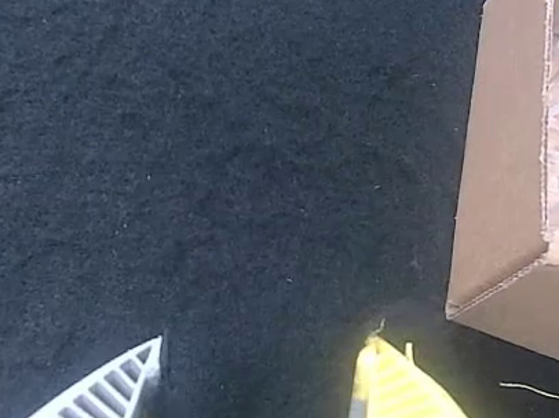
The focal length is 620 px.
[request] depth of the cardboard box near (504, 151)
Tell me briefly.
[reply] About 194 millimetres from the camera.
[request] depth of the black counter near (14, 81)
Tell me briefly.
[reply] About 190 millimetres from the camera.
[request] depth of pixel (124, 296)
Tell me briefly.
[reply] About 171 millimetres from the camera.
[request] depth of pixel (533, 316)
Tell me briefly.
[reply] About 181 millimetres from the camera.
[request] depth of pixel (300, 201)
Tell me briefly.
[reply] About 200 millimetres from the camera.
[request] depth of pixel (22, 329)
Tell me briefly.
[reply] About 159 millimetres from the camera.
